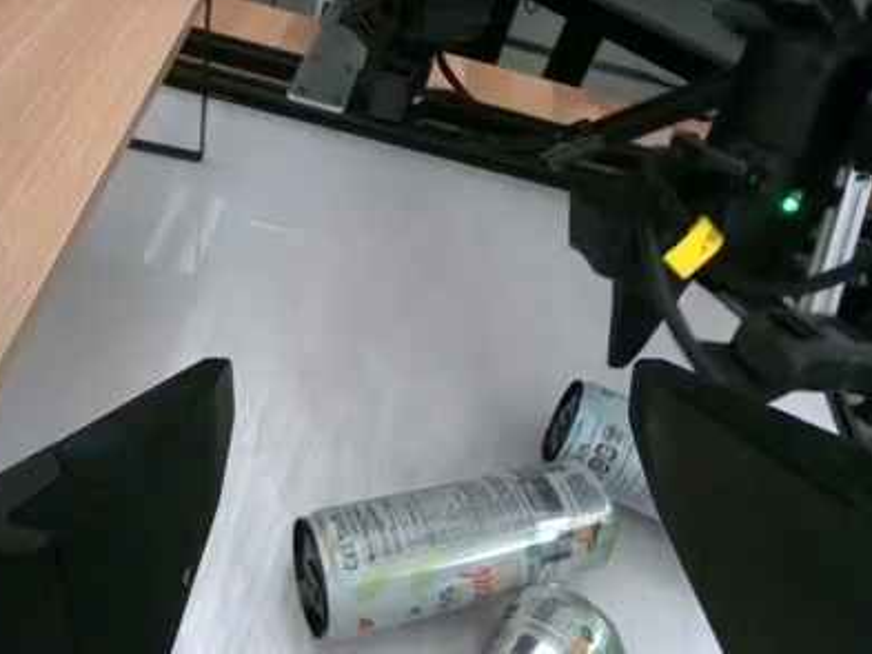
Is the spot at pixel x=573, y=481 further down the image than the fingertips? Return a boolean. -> True
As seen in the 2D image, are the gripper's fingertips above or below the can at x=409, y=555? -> Above
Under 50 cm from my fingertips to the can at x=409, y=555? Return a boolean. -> True
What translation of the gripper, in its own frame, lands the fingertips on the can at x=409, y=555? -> Right 0.9 cm, down 17.5 cm, forward 15.6 cm
